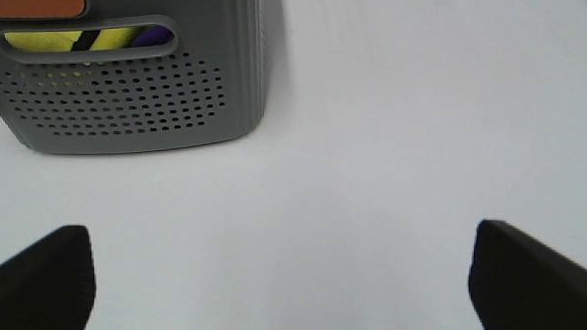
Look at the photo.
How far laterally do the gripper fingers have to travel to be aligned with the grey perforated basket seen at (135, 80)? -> 10.2 centimetres to the left.
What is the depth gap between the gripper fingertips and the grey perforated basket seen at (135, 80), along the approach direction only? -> I'd say 24.5 centimetres.
